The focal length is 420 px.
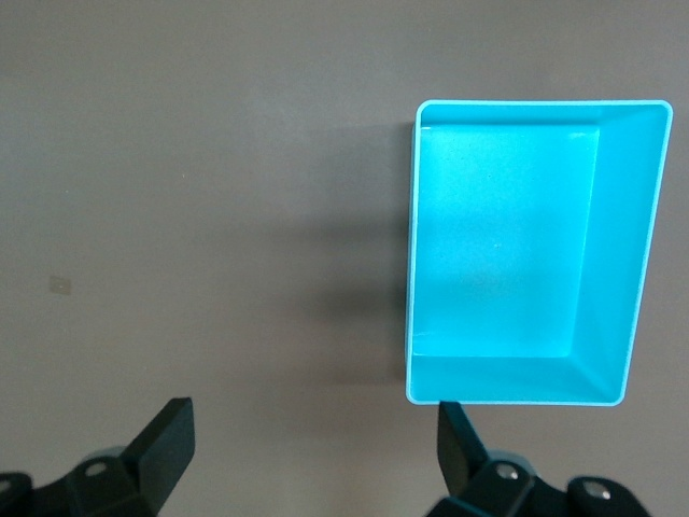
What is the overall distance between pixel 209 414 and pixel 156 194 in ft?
1.009

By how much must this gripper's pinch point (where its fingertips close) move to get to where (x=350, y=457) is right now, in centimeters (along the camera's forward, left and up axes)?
(42.6, -1.5, -22.0)

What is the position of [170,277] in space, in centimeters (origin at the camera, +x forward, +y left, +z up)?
(54.0, 23.0, -2.2)

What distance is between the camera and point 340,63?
482mm

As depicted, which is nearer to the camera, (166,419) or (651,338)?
(166,419)

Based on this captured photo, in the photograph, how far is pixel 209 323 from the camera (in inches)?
21.74

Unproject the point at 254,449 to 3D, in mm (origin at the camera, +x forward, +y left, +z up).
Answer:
(591, 132, -270)

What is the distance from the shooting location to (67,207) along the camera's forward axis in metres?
0.524

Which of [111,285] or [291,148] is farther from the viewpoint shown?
[111,285]

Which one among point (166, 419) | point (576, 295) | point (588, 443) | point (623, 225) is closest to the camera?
point (166, 419)

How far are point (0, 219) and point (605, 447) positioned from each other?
2.846 feet

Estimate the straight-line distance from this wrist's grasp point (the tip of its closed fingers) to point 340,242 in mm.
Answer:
371

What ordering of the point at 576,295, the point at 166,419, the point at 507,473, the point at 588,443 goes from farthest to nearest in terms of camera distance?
the point at 588,443 → the point at 576,295 → the point at 166,419 → the point at 507,473

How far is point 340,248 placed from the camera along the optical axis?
527mm

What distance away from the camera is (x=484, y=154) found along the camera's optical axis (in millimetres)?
499

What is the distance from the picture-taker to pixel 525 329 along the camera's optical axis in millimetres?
544

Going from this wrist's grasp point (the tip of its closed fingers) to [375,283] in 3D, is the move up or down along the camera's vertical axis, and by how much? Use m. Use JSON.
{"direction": "up", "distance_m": 0.030}

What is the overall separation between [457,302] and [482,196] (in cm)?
13.7

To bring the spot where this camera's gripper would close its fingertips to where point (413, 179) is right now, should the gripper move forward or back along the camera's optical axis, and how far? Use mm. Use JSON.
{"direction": "forward", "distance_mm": 258}

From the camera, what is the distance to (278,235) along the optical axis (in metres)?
0.526

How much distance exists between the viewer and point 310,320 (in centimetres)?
54.8

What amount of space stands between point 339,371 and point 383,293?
0.405ft

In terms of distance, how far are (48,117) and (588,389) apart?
719 mm

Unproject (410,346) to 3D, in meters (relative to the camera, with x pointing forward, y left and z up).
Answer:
(0.462, -0.070, -0.095)

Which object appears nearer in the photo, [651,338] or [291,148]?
[291,148]

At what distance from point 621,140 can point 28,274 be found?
0.742 metres

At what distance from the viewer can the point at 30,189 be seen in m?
0.520
